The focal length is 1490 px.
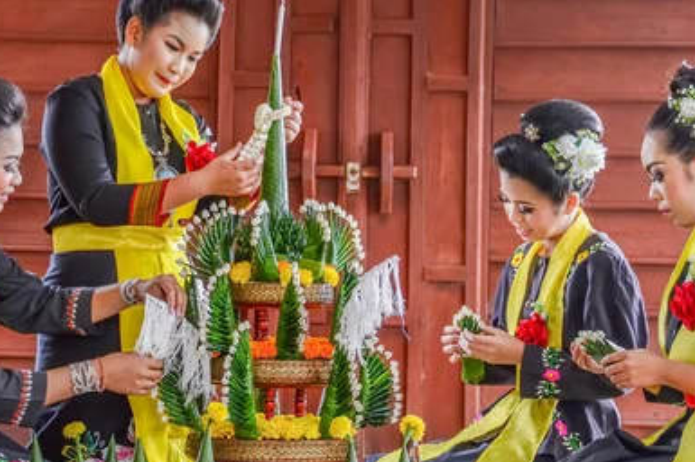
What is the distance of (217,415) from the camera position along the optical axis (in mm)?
3452

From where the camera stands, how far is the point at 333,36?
5687 mm

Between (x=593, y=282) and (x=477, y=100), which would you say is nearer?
(x=593, y=282)

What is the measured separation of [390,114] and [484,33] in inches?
18.5

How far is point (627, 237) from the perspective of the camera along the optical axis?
18.7 feet

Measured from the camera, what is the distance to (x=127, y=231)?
3887mm

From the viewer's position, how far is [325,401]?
11.6ft

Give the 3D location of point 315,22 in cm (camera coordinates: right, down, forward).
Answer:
(-12, -79, 566)

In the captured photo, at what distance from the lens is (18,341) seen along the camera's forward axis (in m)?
5.63

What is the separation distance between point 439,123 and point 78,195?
7.10ft

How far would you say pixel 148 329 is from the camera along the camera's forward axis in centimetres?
354

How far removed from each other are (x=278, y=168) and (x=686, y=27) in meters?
2.55

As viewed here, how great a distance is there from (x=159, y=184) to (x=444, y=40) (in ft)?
7.23

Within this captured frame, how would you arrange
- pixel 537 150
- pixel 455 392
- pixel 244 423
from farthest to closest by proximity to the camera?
1. pixel 455 392
2. pixel 537 150
3. pixel 244 423

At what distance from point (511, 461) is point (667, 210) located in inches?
33.1

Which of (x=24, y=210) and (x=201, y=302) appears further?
(x=24, y=210)

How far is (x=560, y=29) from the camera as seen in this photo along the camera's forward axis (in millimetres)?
5708

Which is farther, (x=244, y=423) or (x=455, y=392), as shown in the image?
(x=455, y=392)

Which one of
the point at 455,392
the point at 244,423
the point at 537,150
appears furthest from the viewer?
the point at 455,392

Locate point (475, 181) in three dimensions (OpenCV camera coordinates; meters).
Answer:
(0.48, -0.19, 5.64)

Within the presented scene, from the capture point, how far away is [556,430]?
13.5ft

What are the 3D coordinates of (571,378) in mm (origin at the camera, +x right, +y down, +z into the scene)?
(598, 394, 4013)

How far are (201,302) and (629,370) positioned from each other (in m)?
1.02
